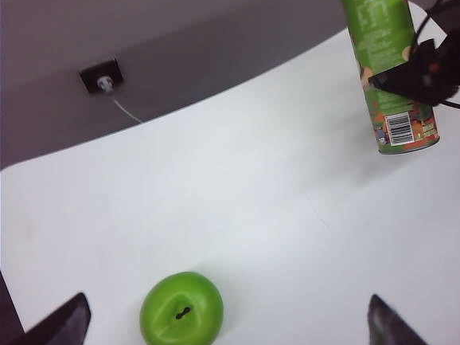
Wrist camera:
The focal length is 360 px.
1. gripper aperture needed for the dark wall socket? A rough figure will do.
about 89 millimeters
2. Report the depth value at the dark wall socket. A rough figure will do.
about 876 millimeters
